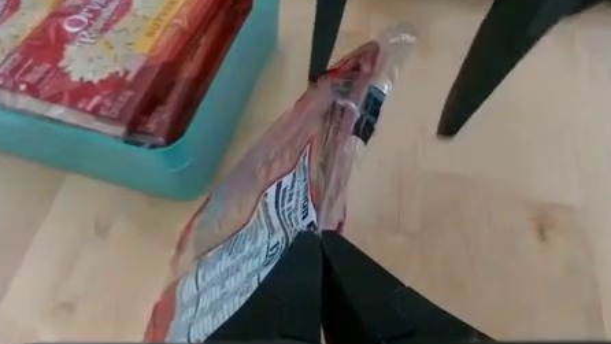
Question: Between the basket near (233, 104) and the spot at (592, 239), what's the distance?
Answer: ~22.5 centimetres.

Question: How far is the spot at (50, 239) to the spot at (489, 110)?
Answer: ~30.0 centimetres.

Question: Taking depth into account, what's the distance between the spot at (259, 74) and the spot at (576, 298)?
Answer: ~23.9 centimetres.

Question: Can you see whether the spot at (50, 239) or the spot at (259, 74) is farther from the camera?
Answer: The spot at (259, 74).

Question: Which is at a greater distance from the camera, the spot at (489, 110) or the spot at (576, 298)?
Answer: The spot at (489, 110).

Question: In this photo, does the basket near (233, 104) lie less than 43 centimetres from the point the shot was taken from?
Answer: Yes.

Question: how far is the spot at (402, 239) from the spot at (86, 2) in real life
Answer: ~24.9 centimetres.

